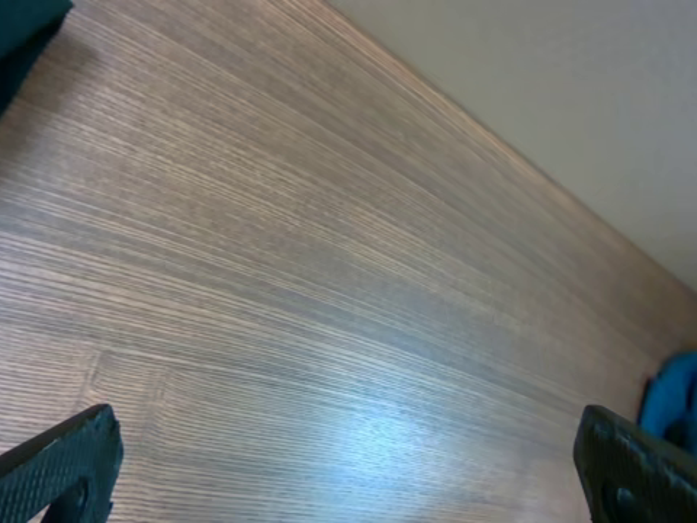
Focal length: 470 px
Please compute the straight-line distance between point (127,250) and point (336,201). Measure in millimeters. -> Just about 145 millimeters.
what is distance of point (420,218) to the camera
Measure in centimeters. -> The camera is 39.0 centimeters from point (420,218).
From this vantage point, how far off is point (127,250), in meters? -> Maybe 0.258 meters.
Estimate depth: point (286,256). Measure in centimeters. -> 31.4 centimeters.
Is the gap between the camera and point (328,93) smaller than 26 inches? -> yes
